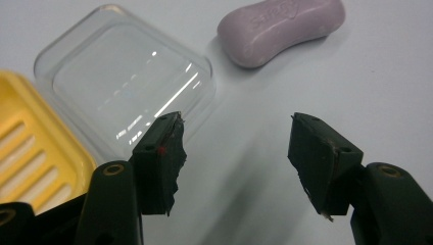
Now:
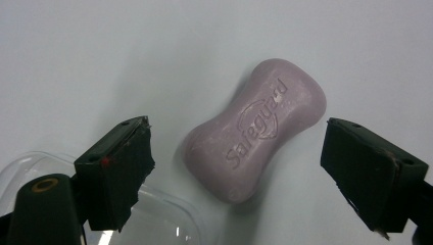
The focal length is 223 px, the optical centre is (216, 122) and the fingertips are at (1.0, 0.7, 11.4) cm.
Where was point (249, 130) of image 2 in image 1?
[274, 9]
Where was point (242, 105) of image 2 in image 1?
out of view
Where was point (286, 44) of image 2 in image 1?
out of view
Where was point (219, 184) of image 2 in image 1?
[238, 39]
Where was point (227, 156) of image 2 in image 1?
[251, 21]
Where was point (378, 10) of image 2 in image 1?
out of view
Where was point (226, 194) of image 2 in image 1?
[241, 48]
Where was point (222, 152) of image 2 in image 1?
[248, 17]
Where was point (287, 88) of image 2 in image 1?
out of view
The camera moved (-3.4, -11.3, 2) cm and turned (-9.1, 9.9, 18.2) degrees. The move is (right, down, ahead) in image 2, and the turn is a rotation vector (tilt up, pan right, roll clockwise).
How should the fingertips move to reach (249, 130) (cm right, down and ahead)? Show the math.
Match in image 1: (274, 9)
Lens distortion: small
With the camera's turn undone = (274, 9) rotated by (9.1, -9.9, -18.2) degrees = (192, -45)
Parallax in y = -45 - 130 = -175 px
Pixels from centre = -45 - 122 = -167 px
Depth = (focal length * move down - pixels from centre * move ahead) / parallax = (223 * (-11.3) - (-167) * 2) / (-175) = (-2519.9 - (-334)) / (-175) = -2185.9 / (-175) = 12.5 cm
Right of the camera = (x - centre x) * depth / focal length = (249 - 216) * 12.5 / 223 = 1.8 cm
Down from the camera = (y - centre y) * depth / focal length = (130 - 122) * 12.5 / 223 = 0.4 cm
From the fingertips = (right, down, depth) - fingertips = (1.8, 0.4, 12.5) - (1.0, 0.7, 11.4) = (0.8, -0.3, 1.1) cm
Is that point where the fingertips would close? maybe
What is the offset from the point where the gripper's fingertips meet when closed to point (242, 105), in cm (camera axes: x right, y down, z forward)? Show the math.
Match in image 1: out of view, so can't triangulate
Depth ~ 13.1 cm
Right of the camera = (x - centre x) * depth / focal length = (242 - 216) * 13.1 / 223 = 1.5 cm
Down from the camera = (y - centre y) * depth / focal length = (105 - 122) * 13.1 / 223 = -1.0 cm
From the fingertips = (right, down, depth) - fingertips = (1.5, -1.0, 13.1) - (1.0, 0.7, 11.4) = (0.5, -1.7, 1.7) cm
Is that point where the fingertips would close? no
